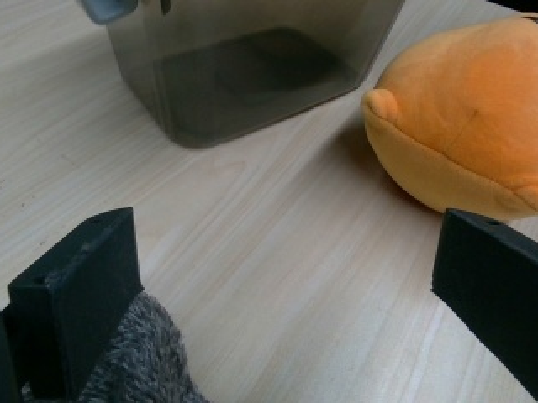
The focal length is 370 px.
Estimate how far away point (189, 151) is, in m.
0.265
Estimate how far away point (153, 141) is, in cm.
26.8
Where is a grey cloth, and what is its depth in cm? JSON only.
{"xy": [128, 371], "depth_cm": 10.9}
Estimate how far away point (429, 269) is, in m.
0.221
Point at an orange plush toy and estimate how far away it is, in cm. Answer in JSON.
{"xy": [488, 109], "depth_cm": 18.3}
